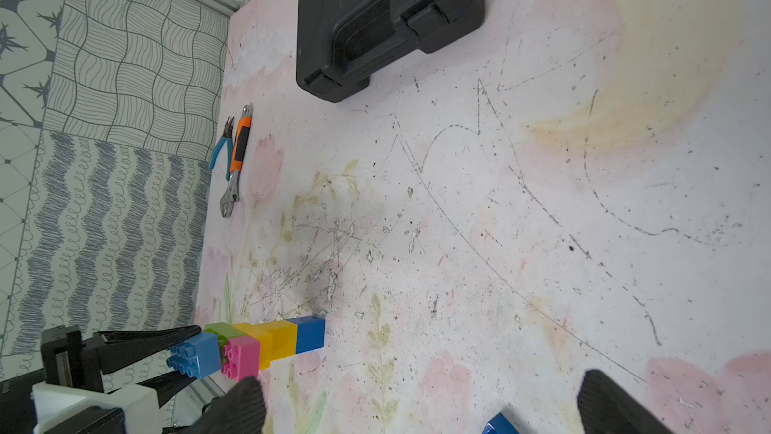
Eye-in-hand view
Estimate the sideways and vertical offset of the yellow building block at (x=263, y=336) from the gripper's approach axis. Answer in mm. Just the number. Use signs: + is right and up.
-164, -181

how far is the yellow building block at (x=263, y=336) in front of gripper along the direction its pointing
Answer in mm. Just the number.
187

